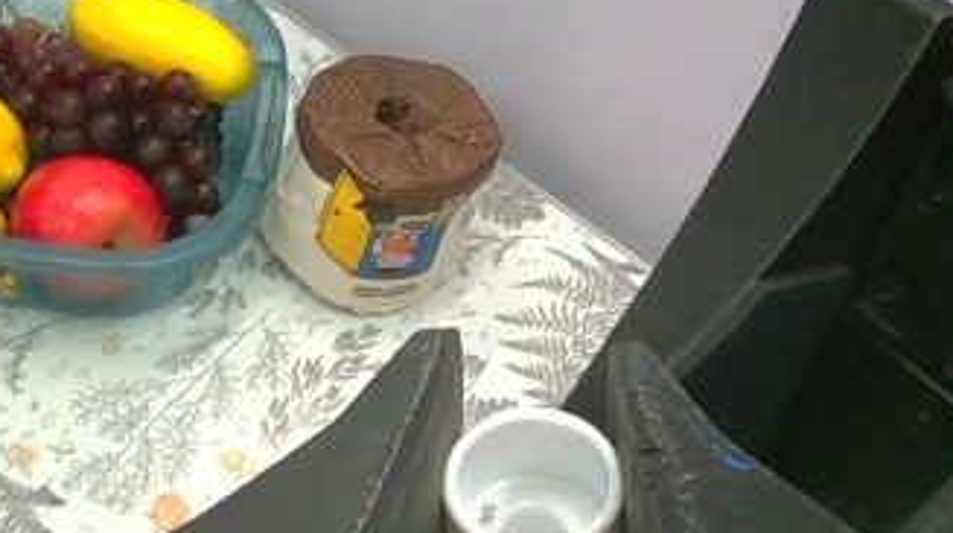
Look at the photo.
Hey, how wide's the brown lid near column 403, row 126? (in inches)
Maybe 4.4 in.

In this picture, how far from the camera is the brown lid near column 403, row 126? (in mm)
Estimated at 647 mm.

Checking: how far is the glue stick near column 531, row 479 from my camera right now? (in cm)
About 12.3 cm.

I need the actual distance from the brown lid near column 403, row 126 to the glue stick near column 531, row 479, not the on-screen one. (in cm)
Around 53.7 cm, point to point.

